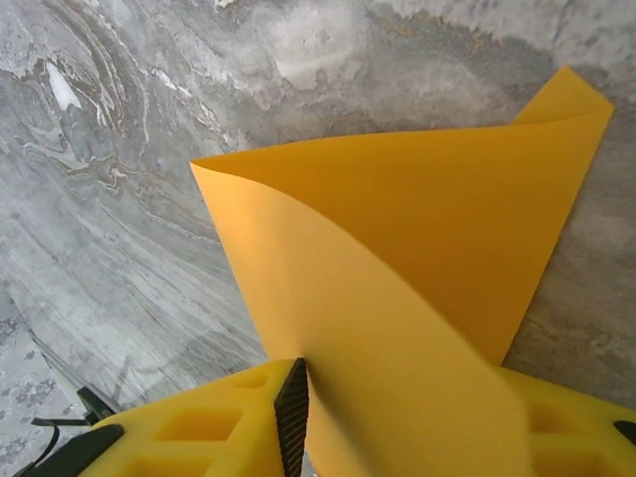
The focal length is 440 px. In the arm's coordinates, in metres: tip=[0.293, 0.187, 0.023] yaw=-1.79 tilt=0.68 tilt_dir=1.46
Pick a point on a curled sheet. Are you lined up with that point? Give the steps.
Curled sheet: at (388, 254)
Where the gripper would land if lowered straight down: (372, 371)
Offset right in the image: about 0.002 m
Offset up in the image: about 0.029 m
Image right, in the arm's axes = (cos(yaw), sin(yaw)) = (cos(-1.79), sin(-1.79)) = (-0.217, -0.976)
Image up, in the arm's axes = (-sin(yaw), cos(yaw)) = (0.976, -0.217)
Move = offset right * image right + offset up * image up = 0.002 * (-0.217, -0.976) + 0.029 * (0.976, -0.217) = (0.028, -0.008) m
Target = tip + move = (0.293, 0.187) + (0.028, -0.008) = (0.321, 0.179) m
Length of the move = sqrt(0.028^2 + (-0.008)^2) = 0.029 m
Lined up (within 0.02 m)? 0.029 >= 0.02, so no
